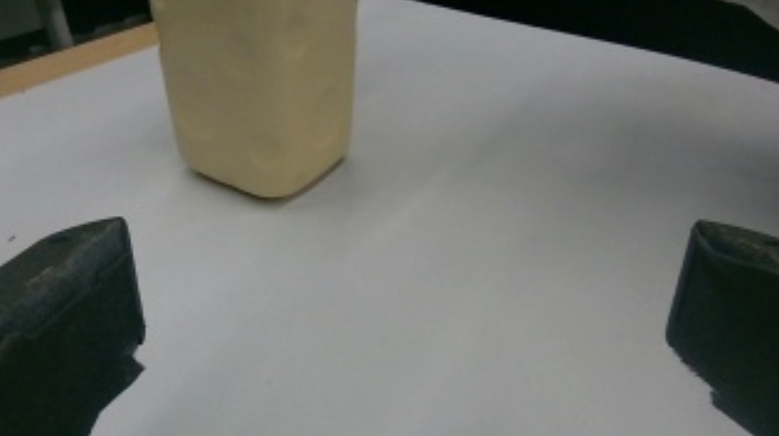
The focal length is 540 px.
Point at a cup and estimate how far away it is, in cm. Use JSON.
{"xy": [257, 40], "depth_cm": 23.3}
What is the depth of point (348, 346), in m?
0.223
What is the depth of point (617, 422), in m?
0.204
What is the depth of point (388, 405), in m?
0.203
